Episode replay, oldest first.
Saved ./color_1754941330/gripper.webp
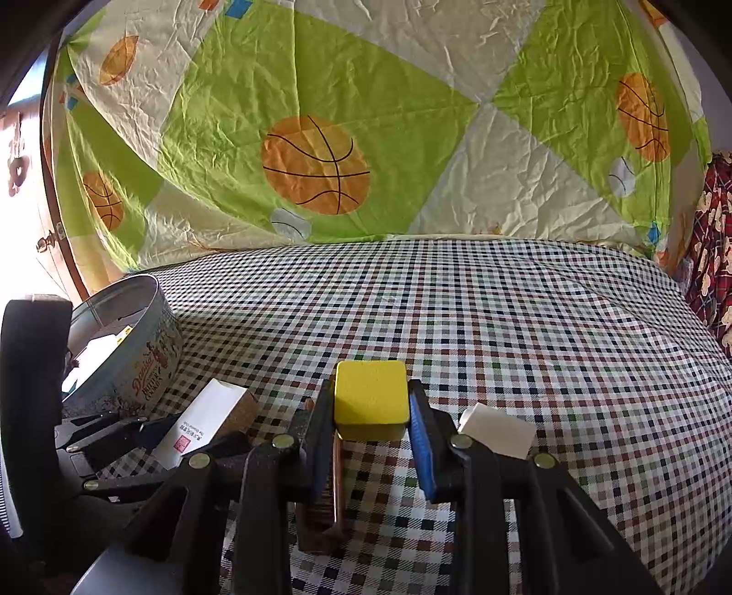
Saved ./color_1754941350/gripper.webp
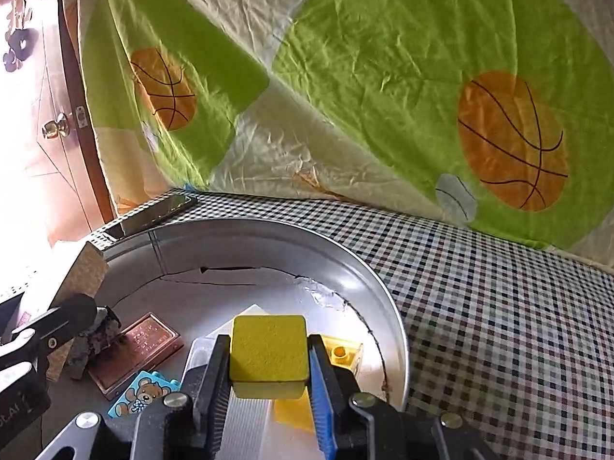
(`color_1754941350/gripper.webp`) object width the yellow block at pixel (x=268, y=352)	3 cm
